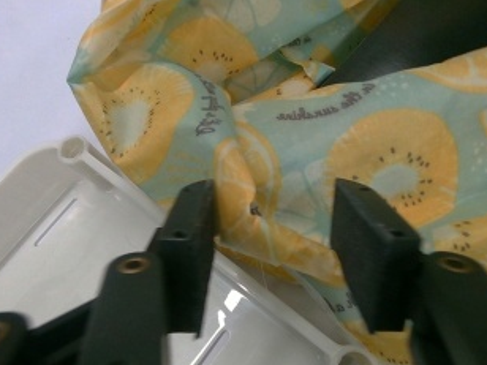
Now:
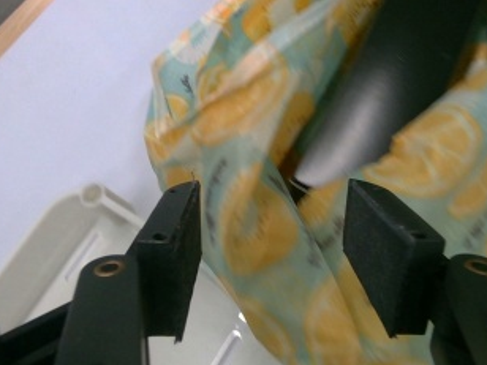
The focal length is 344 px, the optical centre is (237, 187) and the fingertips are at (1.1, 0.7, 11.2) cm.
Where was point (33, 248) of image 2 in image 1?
out of view
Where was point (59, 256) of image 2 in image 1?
[29, 219]
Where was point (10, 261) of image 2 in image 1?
out of view
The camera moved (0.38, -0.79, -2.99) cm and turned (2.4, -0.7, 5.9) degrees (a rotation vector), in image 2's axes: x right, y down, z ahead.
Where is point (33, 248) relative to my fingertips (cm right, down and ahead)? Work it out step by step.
Match in image 1: out of view, so can't triangulate
Depth by eye ≈ 21.1 cm
Right of the camera = (x − centre x) × depth ÷ focal length = (33 − 237) × 21.1 ÷ 344 = -12.5 cm
Down from the camera = (y − centre y) × depth ÷ focal length = (248 − 187) × 21.1 ÷ 344 = 3.7 cm
From the fingertips = (right, down, depth) − fingertips = (-12.5, 3.7, 21.1) − (1.1, 0.7, 11.2) = (-13.6, 3.0, 9.9) cm
Would closing now pinch that exact spot? no
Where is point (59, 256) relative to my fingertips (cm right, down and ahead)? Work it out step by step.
Match in image 1: (29, 219)
Lens distortion: small
Corrected for the turn = (29, 219) rotated by (-2.4, 0.7, -5.9) degrees = (39, 254)
Parallax in x = 39 − 59 = -20 px
Pixels from centre = 39 − 237 = -198 px
Depth = (focal length × move right − pixels from centre × move ahead) ÷ parallax = (344 × 0.38 − (-198) × (-2.99)) ÷ (-20) = (130.72 − 592.02) ÷ (-20) = -461.3 ÷ (-20) = 23.1 cm
Right of the camera ≈ -12.1 cm
Down from the camera ≈ 4.7 cm
From the fingertips = (right, down, depth) − fingertips = (-12.1, 4.7, 23.1) − (1.1, 0.7, 11.2) = (-13.2, 4.0, 11.9) cm
Would closing now pinch that exact spot? no
